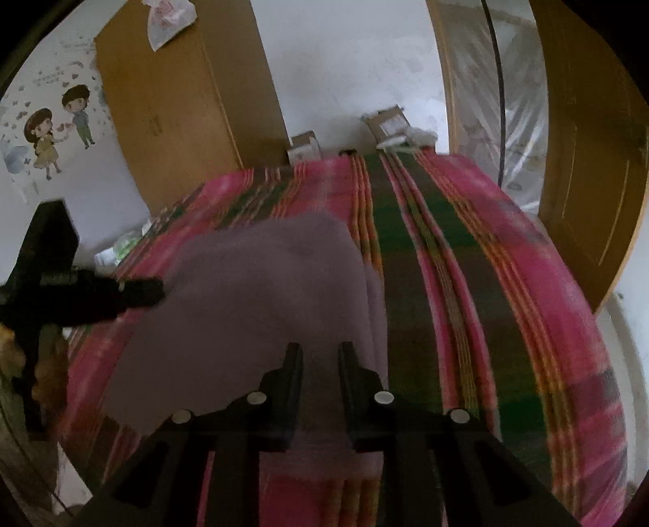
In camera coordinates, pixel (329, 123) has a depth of 122.1 centimeters.
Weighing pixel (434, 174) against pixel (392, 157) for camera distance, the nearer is pixel (434, 174).
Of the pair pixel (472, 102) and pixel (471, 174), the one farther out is pixel (472, 102).
